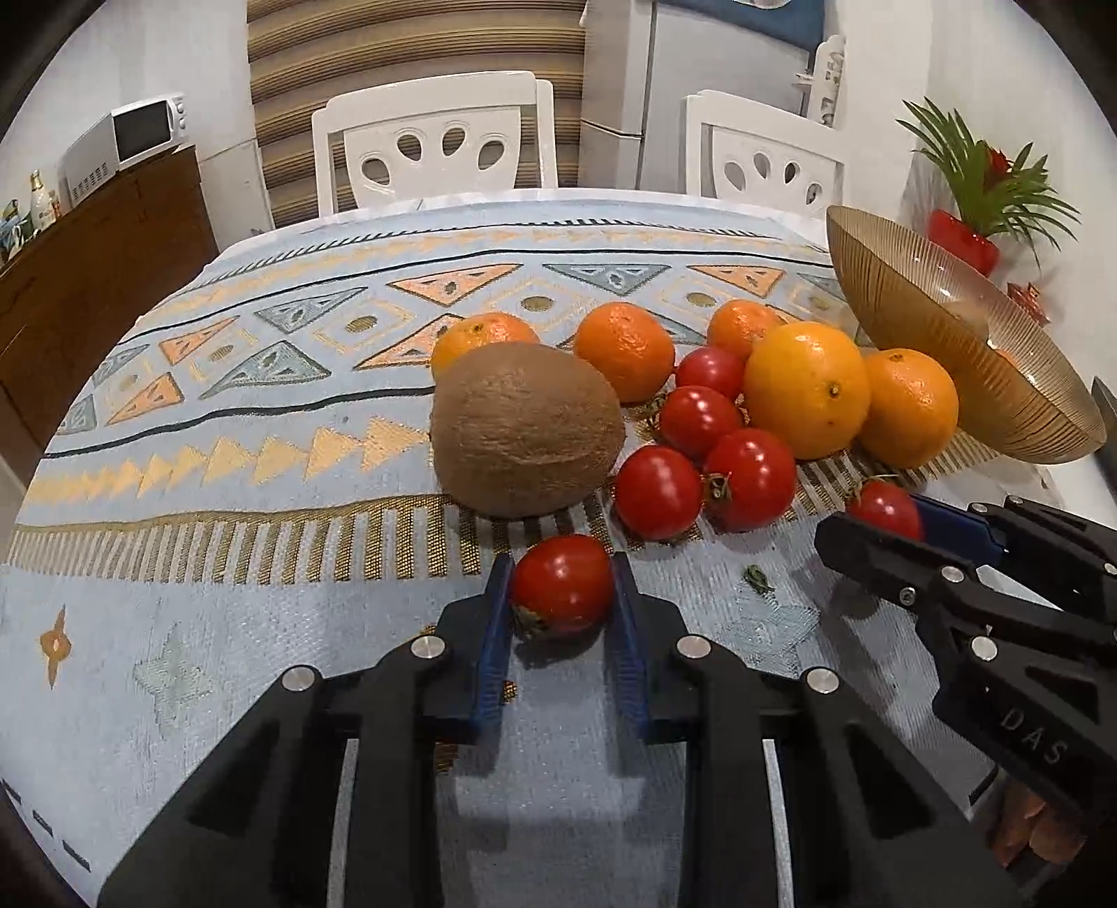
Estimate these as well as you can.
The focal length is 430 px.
Find a small tomato and give the pixel.

563,584

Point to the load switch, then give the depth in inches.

Not in this picture.

What is the depth value of the table seen at 210,629? Roughly is fine.

4 inches.

